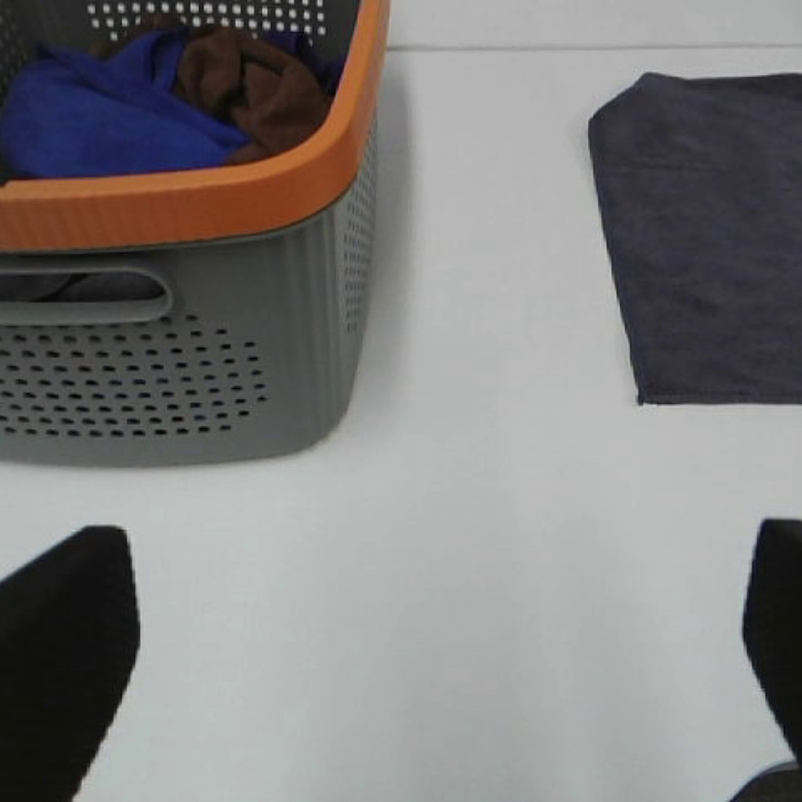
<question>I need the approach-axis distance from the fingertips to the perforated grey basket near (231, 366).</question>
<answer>24.6 cm</answer>
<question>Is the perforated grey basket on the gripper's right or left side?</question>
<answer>left</answer>
